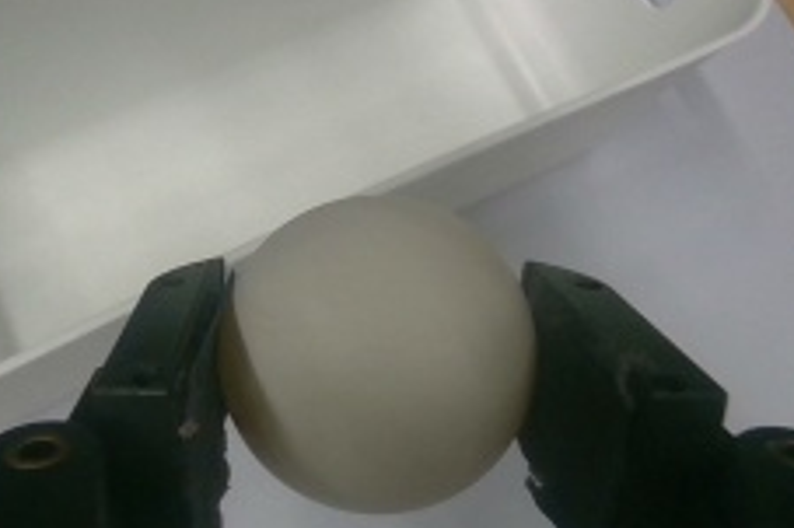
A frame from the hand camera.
Operator: Edge to edge, how wide is the cream-white ball? [mm]
Robot: approximately 38 millimetres
Operator: Ranking the white bin and the cream-white ball by distance from the camera, which comes out farther?
Robot: the white bin
Operator: dist the cream-white ball located at (376, 326) to the white bin located at (64, 134)? [mm]
Robot: approximately 222 millimetres
